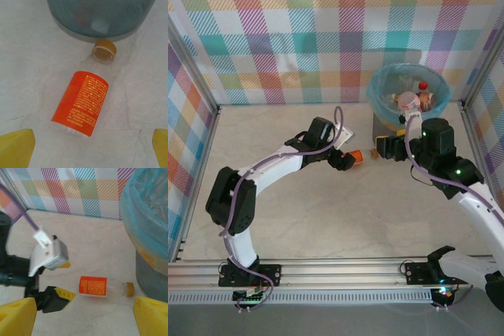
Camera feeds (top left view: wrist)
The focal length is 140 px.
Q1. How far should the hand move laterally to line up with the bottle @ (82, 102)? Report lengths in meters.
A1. left by 0.013 m

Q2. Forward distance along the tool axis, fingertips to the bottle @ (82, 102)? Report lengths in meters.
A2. 0.072 m

